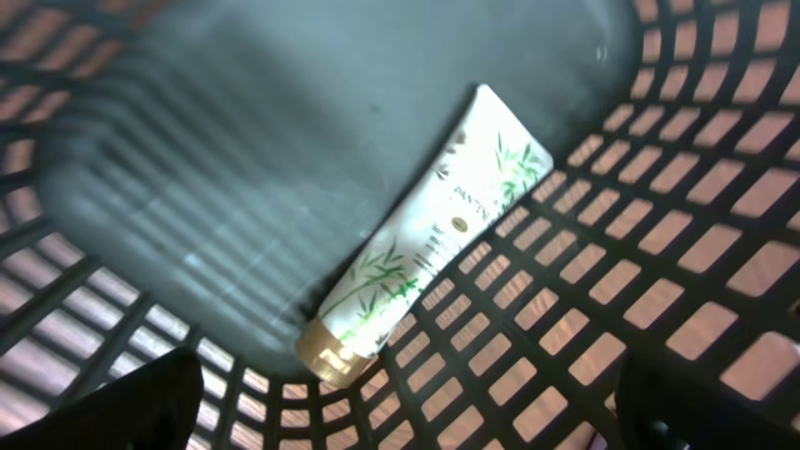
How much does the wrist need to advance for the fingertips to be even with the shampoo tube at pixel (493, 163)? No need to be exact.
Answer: ~18 cm
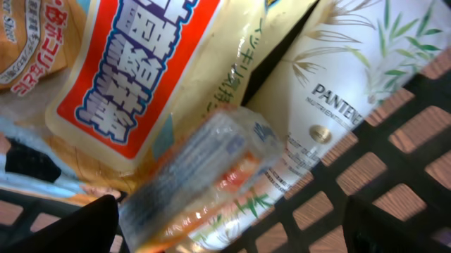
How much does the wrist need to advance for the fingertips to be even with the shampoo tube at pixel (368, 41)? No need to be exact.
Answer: ~4 cm
